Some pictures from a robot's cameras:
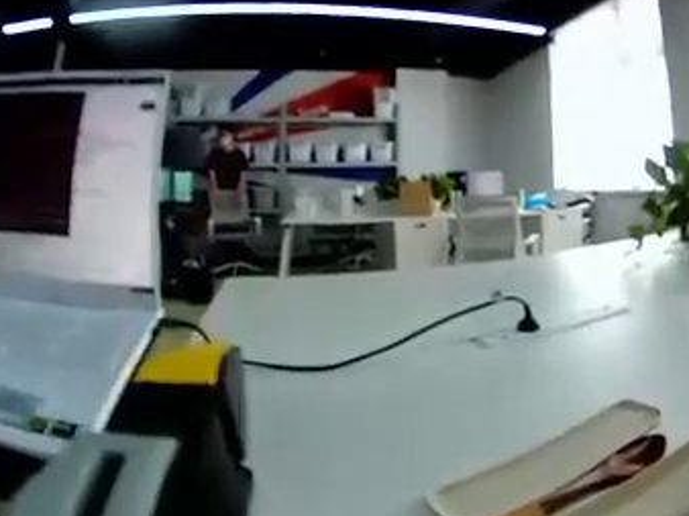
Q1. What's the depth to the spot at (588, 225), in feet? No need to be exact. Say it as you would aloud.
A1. Nine feet.

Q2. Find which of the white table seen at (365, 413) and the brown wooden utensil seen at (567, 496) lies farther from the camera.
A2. The white table.

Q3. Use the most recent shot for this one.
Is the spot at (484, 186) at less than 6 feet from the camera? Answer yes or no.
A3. No.

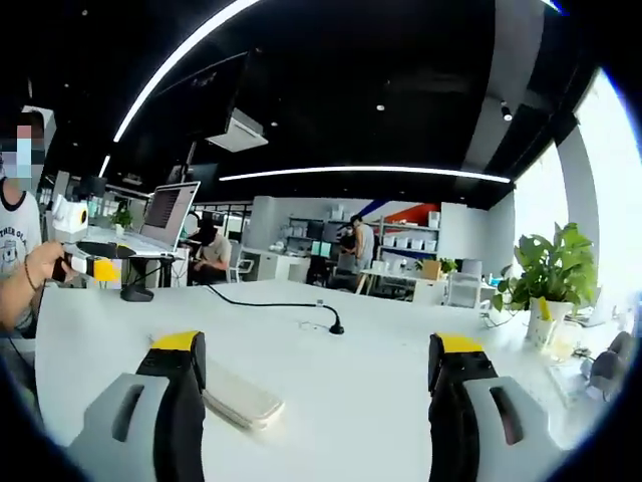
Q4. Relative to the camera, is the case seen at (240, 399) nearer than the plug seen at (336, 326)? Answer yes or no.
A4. Yes.

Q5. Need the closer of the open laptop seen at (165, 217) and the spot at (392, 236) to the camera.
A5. The open laptop seen at (165, 217).

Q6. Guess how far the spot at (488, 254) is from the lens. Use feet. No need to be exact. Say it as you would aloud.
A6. Eleven feet.

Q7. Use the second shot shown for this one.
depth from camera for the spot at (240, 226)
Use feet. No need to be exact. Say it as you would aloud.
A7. Seventeen feet.

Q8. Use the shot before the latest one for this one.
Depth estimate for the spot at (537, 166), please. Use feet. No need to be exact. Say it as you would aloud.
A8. Thirteen feet.

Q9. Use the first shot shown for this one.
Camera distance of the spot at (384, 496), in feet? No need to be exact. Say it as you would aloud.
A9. One foot.

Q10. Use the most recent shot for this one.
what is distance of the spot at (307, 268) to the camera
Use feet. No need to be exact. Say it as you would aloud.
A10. Thirteen feet.

